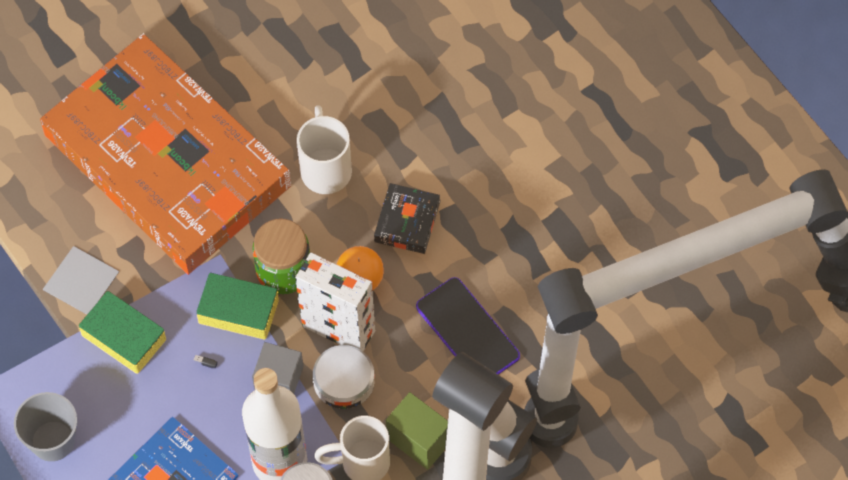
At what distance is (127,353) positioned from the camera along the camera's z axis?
3.84 m

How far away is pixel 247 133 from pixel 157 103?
0.14 m

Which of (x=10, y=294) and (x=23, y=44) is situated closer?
(x=23, y=44)

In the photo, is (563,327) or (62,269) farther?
(62,269)

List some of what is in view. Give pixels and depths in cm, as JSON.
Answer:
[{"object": "cup", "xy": [46, 425], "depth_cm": 383.1}, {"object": "mug", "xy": [360, 449], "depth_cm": 381.0}]

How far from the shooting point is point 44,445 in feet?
12.53

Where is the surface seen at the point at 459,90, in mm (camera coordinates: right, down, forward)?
(52, -219, 4047)

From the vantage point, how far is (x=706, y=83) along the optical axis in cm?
404.7

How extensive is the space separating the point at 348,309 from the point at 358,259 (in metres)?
0.14

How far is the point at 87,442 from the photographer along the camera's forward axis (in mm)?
3824

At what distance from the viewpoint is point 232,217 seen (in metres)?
3.90

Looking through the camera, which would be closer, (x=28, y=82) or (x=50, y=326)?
(x=28, y=82)

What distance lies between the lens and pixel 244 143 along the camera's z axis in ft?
12.97

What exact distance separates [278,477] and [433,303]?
34.4 centimetres

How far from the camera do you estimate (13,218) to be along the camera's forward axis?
3970mm

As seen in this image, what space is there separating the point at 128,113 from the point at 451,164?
0.47 m

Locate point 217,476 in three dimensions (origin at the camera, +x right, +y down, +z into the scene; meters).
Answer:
(-0.284, 0.325, 3.791)

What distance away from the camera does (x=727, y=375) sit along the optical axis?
12.641ft
